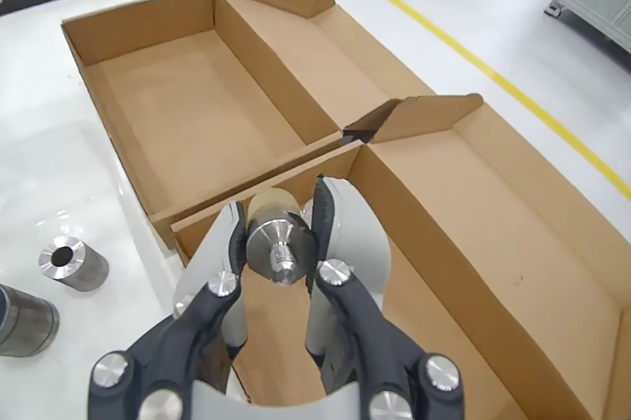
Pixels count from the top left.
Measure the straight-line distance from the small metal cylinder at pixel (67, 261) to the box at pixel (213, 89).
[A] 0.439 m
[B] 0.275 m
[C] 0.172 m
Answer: [B] 0.275 m
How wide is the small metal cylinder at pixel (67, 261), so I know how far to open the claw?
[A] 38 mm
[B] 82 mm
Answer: [A] 38 mm
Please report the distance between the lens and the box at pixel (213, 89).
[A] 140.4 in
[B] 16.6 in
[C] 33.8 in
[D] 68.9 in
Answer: [B] 16.6 in
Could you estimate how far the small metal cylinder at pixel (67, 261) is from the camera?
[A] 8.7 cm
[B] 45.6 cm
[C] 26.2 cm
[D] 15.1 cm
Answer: [C] 26.2 cm
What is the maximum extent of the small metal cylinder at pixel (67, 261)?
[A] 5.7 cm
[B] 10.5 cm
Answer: [A] 5.7 cm
